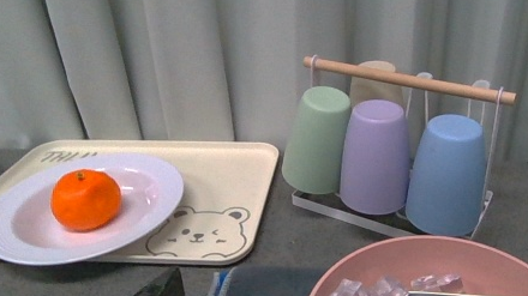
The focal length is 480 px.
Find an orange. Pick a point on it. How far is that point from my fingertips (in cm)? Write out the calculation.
Where the fingertips would meet: at (369, 279), depth: about 10.0 cm
Orange: at (85, 198), depth: about 54.6 cm
Ahead = object depth - fingertip depth = 54.6 - 10.0 = 44.6 cm
Right of the fingertips: about -29.1 cm
Down from the fingertips: about 0.7 cm
Total distance = sqrt(ahead^2 + right^2 + down^2) = sqrt(44.6^2 + (-29.1)^2 + 0.7^2) = 53.3 cm
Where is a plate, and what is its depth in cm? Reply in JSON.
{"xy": [13, 227], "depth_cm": 54.4}
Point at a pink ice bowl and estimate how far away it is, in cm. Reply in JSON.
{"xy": [343, 293], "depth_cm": 37.8}
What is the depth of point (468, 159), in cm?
45.0
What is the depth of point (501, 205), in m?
0.63
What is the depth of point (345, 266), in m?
0.38
